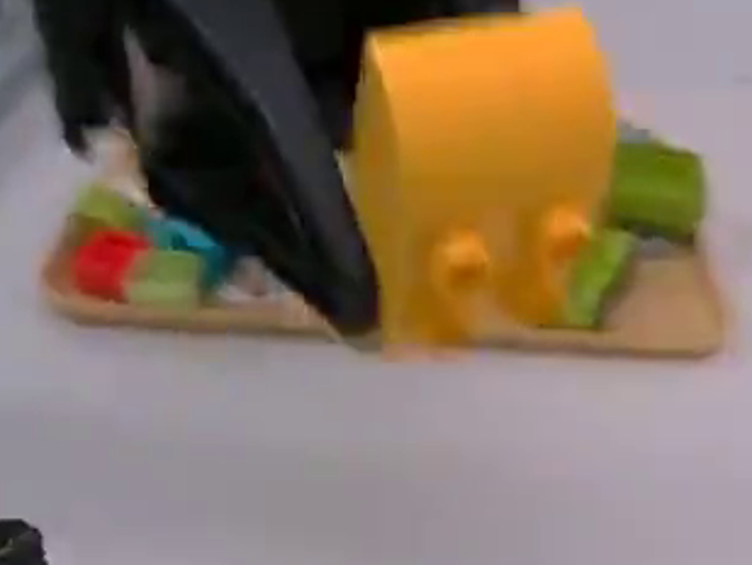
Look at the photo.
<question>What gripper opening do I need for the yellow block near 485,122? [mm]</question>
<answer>38</answer>
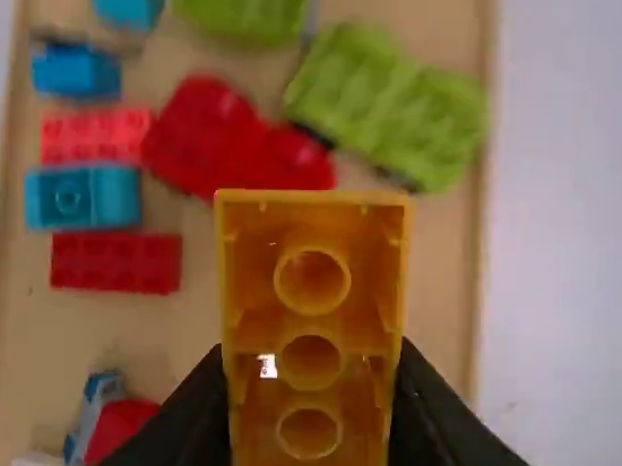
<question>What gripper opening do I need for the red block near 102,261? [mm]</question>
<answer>30</answer>
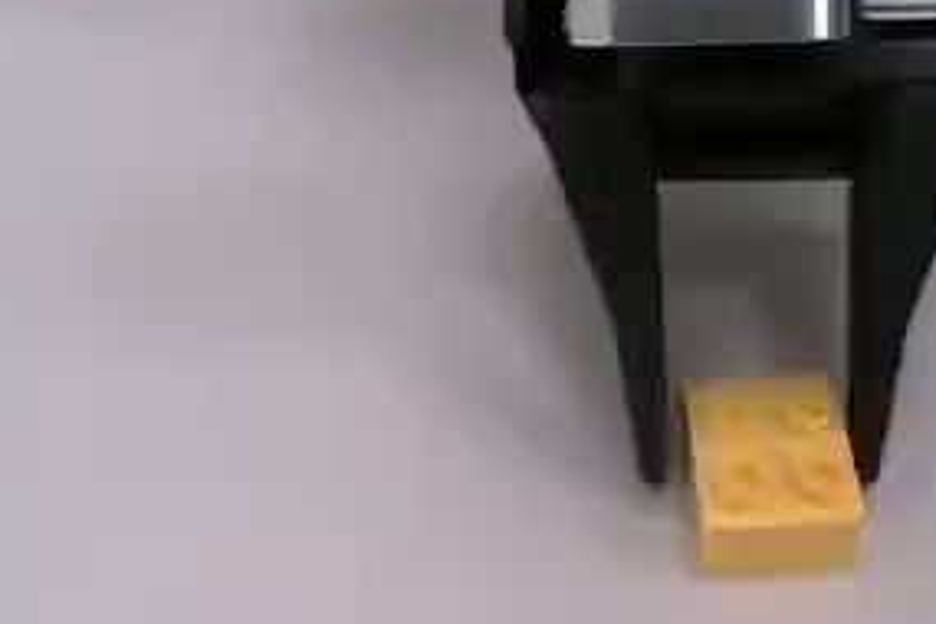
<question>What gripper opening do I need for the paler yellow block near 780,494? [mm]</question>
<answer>32</answer>
